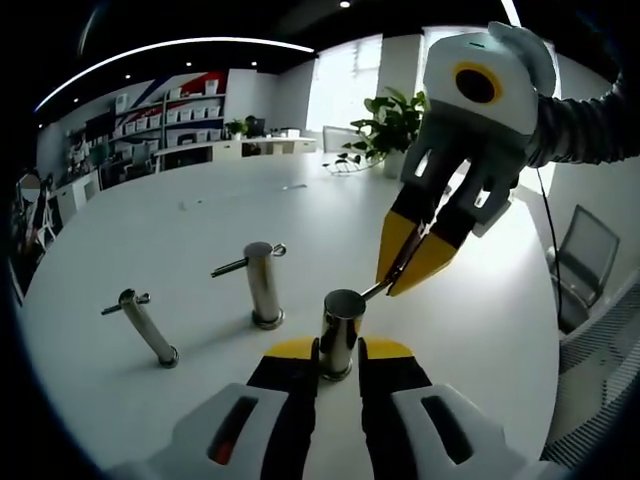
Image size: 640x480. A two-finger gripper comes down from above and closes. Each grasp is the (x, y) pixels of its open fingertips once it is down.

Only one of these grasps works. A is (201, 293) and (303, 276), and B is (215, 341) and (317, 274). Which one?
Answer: A

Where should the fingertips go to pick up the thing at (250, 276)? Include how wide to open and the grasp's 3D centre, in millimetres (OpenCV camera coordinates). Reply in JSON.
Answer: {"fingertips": [[208, 304], [294, 275]], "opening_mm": 67, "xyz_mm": [-55, 31, 136]}

